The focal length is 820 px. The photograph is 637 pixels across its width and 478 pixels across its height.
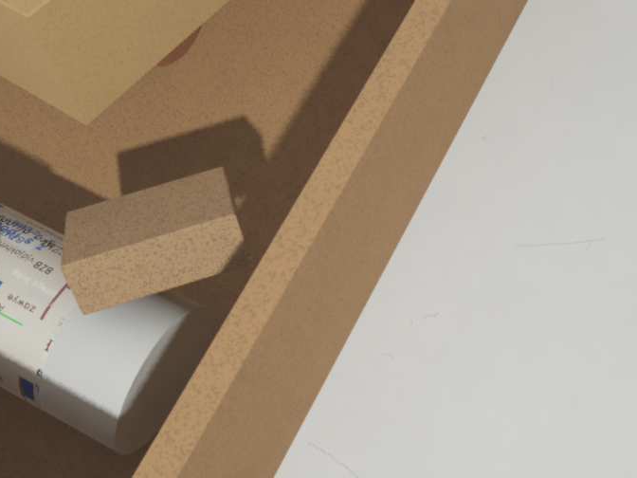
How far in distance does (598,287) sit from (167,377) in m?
0.228

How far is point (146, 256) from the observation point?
340 mm

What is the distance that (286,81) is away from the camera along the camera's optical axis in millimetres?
490

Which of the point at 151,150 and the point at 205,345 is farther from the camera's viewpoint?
the point at 151,150

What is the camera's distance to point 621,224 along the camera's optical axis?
0.447 metres

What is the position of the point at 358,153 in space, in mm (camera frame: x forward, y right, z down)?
(281, 14, -29)

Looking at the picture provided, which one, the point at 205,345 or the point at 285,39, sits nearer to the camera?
the point at 205,345

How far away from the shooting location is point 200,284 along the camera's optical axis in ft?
1.459

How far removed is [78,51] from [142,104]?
0.144 metres

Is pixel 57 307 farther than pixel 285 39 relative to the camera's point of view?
No

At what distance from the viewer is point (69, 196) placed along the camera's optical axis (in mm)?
469

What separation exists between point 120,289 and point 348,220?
105 mm

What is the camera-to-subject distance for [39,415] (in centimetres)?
42.3

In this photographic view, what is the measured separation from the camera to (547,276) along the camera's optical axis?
1.437ft

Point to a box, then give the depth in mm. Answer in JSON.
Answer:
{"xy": [153, 241], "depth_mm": 337}

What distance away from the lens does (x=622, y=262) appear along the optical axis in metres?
0.439

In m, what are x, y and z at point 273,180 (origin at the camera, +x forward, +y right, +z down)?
(0.466, -0.025, -0.033)
